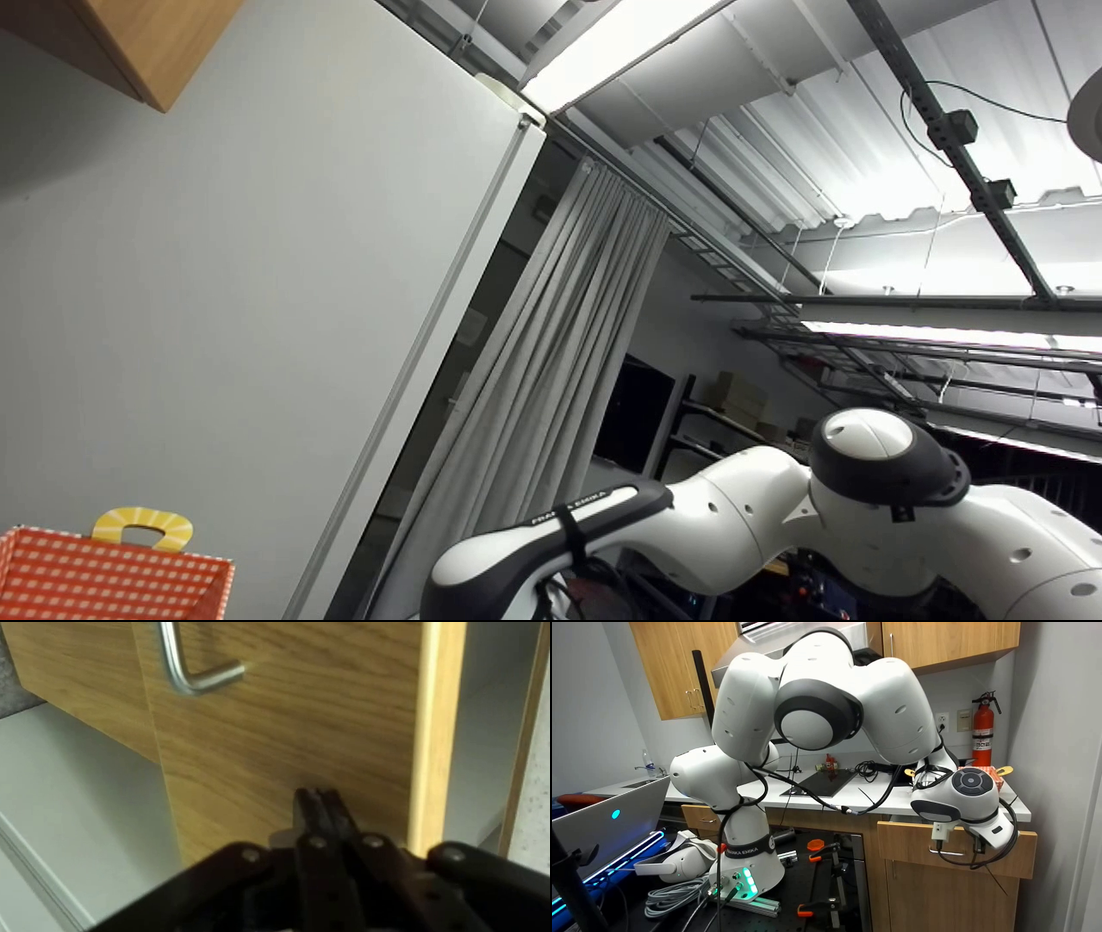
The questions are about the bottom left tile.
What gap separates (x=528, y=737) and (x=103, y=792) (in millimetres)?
491

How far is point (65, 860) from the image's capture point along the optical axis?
1.529ft

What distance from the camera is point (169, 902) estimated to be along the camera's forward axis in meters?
0.102

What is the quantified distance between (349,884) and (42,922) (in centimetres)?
38.1

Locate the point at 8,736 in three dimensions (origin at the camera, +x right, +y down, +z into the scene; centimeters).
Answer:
(-43.5, -6.7, 75.0)

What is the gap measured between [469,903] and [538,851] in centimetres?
11.3

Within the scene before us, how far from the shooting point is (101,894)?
41.8cm

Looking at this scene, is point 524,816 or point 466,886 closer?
point 466,886

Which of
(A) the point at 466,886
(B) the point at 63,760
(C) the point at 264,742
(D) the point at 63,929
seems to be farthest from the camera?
(B) the point at 63,760

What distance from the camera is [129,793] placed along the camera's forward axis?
1.884ft

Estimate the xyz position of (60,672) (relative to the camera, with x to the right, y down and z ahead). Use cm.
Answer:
(-29.0, -14.1, 62.5)

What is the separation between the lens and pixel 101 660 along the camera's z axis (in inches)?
20.37

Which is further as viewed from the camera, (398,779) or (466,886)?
(398,779)

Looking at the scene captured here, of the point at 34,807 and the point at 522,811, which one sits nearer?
the point at 522,811

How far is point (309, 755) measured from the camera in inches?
6.77

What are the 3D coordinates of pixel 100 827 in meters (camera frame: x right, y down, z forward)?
(-0.189, 0.055, 0.510)

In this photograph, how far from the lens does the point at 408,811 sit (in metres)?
0.152

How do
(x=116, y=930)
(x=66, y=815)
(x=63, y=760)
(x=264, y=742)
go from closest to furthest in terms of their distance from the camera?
(x=116, y=930)
(x=264, y=742)
(x=66, y=815)
(x=63, y=760)

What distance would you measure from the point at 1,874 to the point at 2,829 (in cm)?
10.0

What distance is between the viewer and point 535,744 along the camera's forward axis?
0.195 metres

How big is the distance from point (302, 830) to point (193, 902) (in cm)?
5.3

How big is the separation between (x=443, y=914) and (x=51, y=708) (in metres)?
0.873

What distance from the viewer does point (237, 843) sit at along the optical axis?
0.124m
